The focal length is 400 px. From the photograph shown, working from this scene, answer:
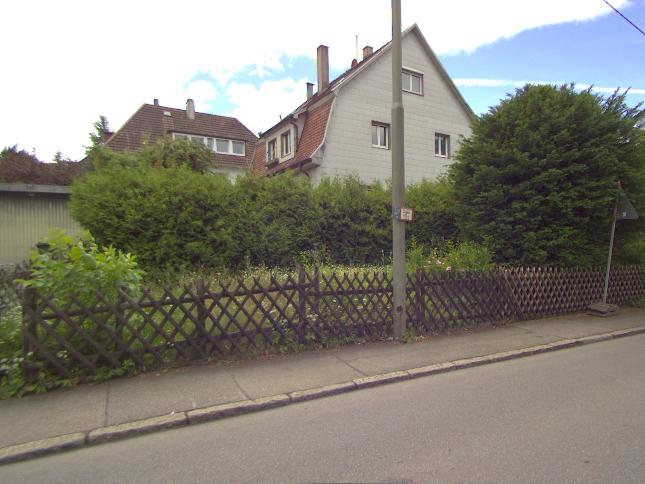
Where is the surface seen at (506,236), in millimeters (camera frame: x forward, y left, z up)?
(9213, -4372, 110)

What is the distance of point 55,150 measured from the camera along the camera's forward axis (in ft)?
119

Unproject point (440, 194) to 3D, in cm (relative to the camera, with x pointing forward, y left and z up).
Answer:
(1257, -379, 146)

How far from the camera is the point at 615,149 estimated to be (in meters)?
8.98

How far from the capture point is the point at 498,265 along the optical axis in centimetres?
775

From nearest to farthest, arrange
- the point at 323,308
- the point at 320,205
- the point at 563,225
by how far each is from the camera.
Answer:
the point at 323,308 < the point at 563,225 < the point at 320,205

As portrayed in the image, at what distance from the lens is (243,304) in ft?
19.3

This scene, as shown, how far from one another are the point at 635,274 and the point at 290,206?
31.3 ft

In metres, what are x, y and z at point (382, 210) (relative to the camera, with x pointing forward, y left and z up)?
(11.24, -1.72, 0.86)

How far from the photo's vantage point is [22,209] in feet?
38.1

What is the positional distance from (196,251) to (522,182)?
7428mm

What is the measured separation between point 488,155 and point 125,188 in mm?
8413

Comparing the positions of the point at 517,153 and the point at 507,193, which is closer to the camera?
the point at 517,153

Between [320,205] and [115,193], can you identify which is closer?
[115,193]

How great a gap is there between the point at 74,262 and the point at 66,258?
161 millimetres

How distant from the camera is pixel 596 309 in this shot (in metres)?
8.72

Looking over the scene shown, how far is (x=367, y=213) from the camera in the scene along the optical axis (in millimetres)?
11124

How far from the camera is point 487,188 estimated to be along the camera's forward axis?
989 cm

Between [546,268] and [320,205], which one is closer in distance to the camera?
[546,268]

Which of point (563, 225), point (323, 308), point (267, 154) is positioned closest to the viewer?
point (323, 308)

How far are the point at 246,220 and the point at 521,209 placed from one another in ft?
21.1

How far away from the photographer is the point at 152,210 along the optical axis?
8.78 meters

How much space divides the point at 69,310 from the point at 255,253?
207 inches
